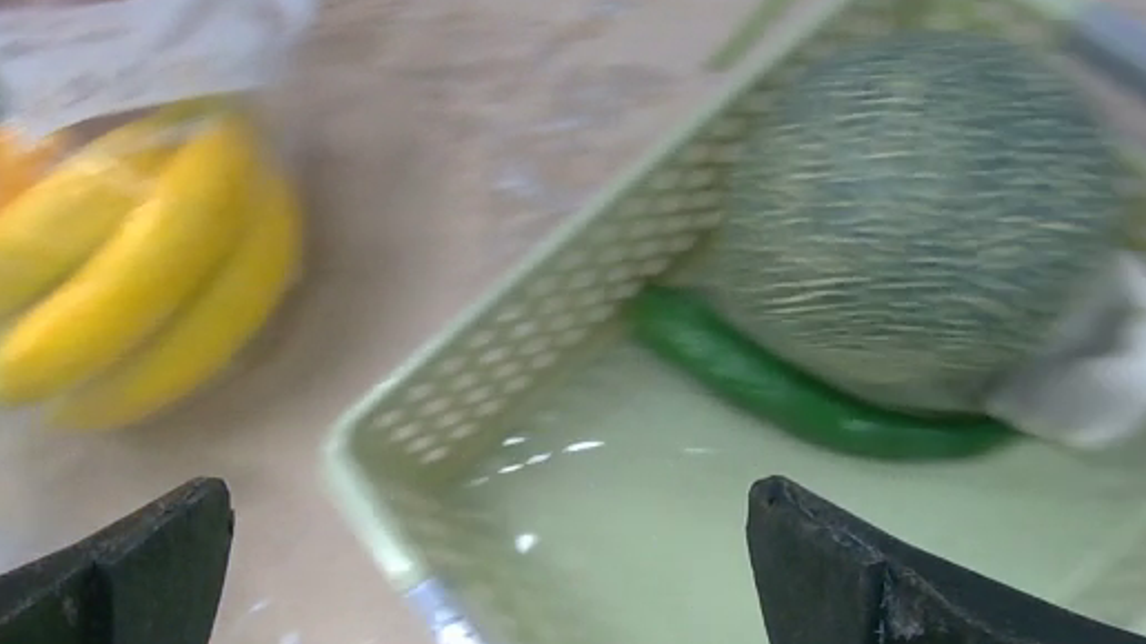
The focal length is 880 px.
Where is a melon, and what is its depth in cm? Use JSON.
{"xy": [927, 205], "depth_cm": 24.1}
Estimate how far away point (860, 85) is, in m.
0.256
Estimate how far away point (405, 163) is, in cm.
43.9
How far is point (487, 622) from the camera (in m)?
0.298
